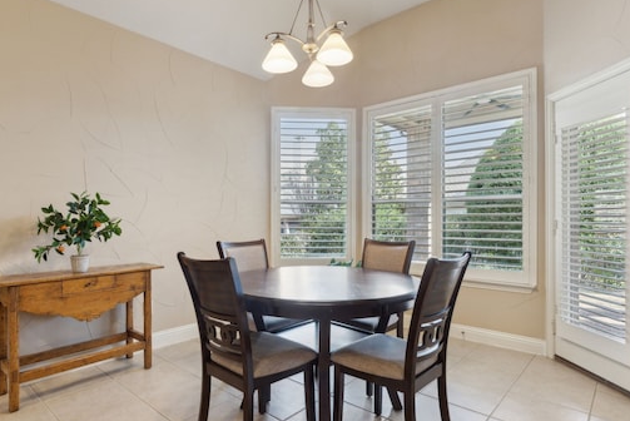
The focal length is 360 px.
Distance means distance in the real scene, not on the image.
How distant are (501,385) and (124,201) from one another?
120 inches

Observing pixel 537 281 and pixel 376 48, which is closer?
pixel 537 281

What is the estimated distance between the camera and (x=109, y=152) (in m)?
2.78

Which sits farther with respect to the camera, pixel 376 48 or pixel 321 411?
pixel 376 48

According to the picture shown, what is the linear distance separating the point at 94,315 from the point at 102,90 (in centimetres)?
166

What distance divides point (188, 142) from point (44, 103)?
1.11 meters

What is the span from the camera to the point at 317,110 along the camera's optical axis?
396 centimetres

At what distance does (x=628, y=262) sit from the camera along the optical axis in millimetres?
2307

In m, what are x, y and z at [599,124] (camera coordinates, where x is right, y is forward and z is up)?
(1.88, 2.51, 0.57)

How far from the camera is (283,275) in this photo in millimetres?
2225

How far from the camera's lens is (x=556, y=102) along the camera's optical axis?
2873 millimetres

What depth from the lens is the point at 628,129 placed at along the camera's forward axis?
2309 mm

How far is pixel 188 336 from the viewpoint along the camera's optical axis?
3.26m

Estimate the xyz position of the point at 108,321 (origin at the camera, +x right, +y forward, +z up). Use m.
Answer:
(-1.62, 2.77, -0.87)

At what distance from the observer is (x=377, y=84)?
3919 millimetres

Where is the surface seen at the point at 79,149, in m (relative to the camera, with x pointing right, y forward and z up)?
(-1.73, 2.61, 0.44)

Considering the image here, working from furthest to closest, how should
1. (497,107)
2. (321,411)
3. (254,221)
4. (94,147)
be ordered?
(254,221) > (497,107) > (94,147) > (321,411)

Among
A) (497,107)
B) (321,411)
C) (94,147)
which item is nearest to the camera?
(321,411)

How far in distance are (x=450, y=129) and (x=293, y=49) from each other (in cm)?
178

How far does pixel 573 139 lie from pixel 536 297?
4.08 feet

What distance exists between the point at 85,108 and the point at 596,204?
3.65 metres

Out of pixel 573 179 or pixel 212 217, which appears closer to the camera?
pixel 573 179

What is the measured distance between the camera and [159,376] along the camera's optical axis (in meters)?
2.51
